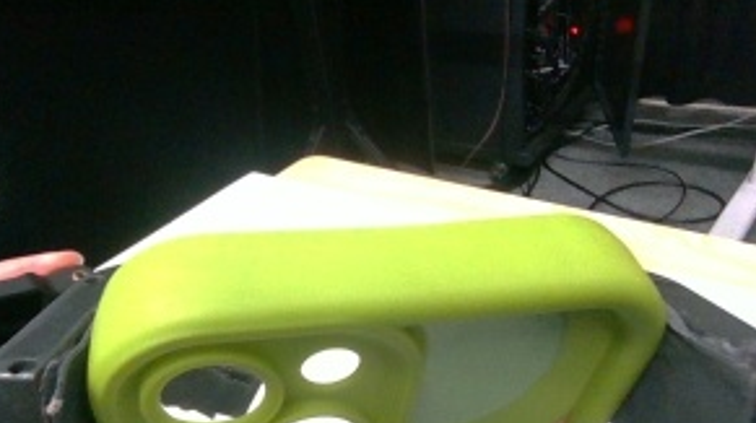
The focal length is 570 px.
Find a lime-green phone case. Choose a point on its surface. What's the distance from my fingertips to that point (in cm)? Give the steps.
Where the fingertips would meet: pixel (355, 295), depth ≈ 11.2 cm
Lime-green phone case: pixel (435, 349), depth ≈ 7.2 cm
Forward = object depth − fingertip depth = 7.2 − 11.2 = -4.0 cm
Right of the fingertips ≈ 0.7 cm
Down from the fingertips ≈ 0.4 cm
Straight-line distance = √(forward² + right² + down²) = √((-4.0)² + 0.7² + 0.4²) = 4.1 cm
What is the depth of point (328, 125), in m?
1.62
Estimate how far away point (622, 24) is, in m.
1.77
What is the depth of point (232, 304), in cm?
6.2
